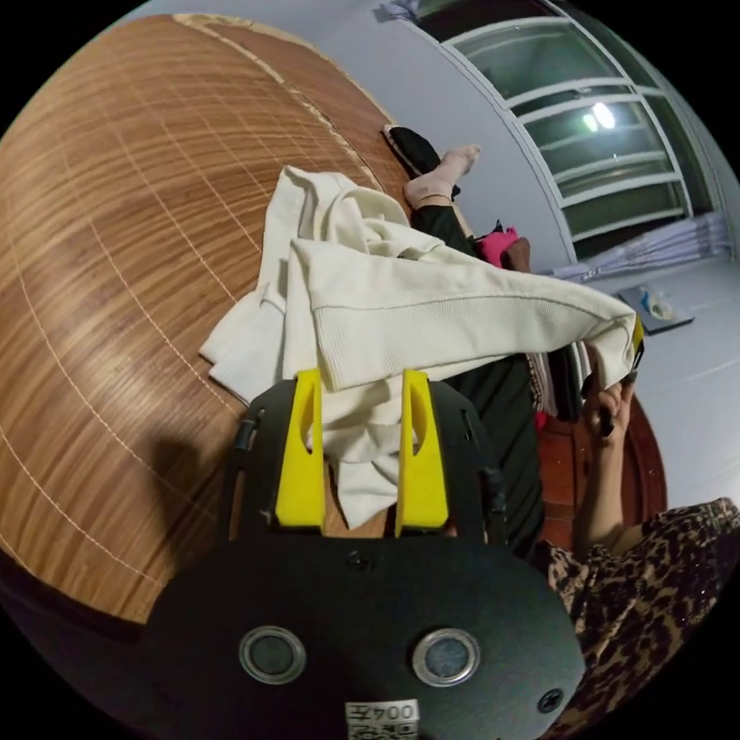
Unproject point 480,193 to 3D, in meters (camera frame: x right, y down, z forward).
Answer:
(1.020, -1.611, 1.727)

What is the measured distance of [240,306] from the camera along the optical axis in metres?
0.218

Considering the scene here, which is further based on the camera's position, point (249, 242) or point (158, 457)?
point (249, 242)

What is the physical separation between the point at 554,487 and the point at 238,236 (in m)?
1.333

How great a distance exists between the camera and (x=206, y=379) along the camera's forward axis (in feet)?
0.603

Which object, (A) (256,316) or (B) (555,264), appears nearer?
(A) (256,316)

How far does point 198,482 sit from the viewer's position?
15.6cm

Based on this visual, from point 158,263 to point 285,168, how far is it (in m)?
0.278

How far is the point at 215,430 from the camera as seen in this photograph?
179 millimetres

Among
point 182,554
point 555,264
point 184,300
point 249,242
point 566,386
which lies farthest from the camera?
point 555,264

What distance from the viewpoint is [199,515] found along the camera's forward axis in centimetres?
14.7

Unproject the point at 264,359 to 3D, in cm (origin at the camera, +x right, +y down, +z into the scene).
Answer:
(-10.3, -1.1, 22.1)

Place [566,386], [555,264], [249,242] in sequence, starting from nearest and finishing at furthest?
[249,242], [566,386], [555,264]

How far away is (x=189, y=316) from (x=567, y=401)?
1153mm

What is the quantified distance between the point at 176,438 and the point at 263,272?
198 millimetres

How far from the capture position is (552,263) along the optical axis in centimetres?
187.5

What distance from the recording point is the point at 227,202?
0.733ft

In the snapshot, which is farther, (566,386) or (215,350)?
(566,386)

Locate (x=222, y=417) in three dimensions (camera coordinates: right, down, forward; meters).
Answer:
(-0.132, 0.042, 0.187)

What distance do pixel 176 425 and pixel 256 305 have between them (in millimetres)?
141

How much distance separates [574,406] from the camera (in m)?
0.765

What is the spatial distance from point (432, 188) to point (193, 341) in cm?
81.7

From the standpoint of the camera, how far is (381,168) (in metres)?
0.615
